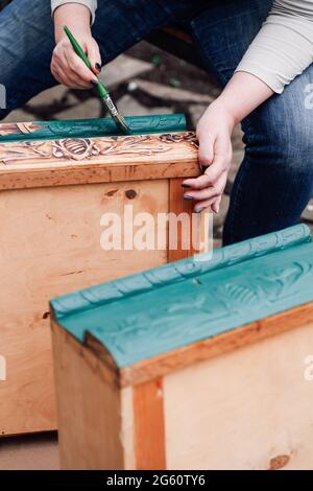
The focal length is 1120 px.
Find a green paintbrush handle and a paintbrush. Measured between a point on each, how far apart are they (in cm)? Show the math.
Green paintbrush handle: pixel (85, 60), depth ≈ 171.4 cm
Paintbrush: pixel (100, 87), depth ≈ 172.1 cm
Difference in the image plane ≈ 4.7 cm
Depth difference = 172.1 - 171.4 = 0.7 cm
Total distance = sqrt(difference in the image plane^2 + depth difference^2) = sqrt(4.7^2 + 0.7^2) = 4.8 cm
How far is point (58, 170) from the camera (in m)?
1.595
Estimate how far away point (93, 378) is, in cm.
138.6
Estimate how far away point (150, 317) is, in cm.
140.3
